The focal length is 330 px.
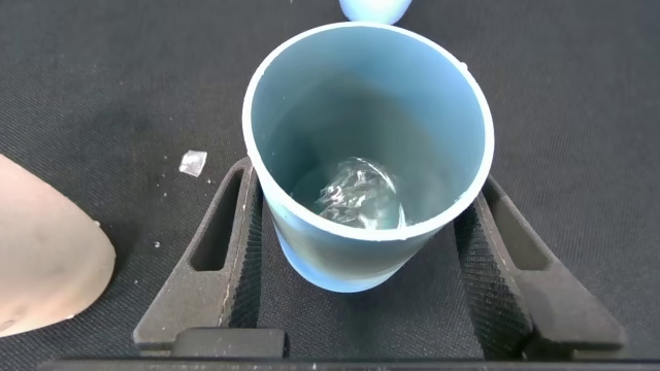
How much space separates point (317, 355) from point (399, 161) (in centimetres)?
10.5

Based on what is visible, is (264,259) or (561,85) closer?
(264,259)

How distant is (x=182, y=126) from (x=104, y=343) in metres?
0.132

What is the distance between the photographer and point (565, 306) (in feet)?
0.232

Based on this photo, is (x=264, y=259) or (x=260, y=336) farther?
(x=264, y=259)

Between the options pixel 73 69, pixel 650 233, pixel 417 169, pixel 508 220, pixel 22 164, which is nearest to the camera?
pixel 508 220

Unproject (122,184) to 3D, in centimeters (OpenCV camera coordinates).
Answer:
(-12.5, 0.0, 20.5)

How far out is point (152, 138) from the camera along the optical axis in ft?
0.707

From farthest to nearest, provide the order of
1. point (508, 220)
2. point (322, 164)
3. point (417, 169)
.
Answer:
point (322, 164) → point (417, 169) → point (508, 220)

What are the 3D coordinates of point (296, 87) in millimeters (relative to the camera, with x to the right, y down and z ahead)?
(-9, -33, 113)

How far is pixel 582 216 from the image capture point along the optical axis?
18.6cm

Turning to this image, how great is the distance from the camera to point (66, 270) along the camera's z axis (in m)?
0.145

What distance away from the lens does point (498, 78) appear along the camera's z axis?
23.0 centimetres

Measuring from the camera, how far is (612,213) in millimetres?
188

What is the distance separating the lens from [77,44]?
252 mm

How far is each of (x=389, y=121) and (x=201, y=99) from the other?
0.150 metres

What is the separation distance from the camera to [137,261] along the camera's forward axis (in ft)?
0.616

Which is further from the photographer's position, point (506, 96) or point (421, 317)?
point (506, 96)

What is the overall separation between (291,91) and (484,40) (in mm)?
201

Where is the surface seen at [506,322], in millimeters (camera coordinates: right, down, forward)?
(43, 32, 77)

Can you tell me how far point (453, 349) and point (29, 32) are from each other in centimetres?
36.9

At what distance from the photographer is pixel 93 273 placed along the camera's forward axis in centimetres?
16.5

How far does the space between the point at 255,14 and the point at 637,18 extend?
29.9 centimetres
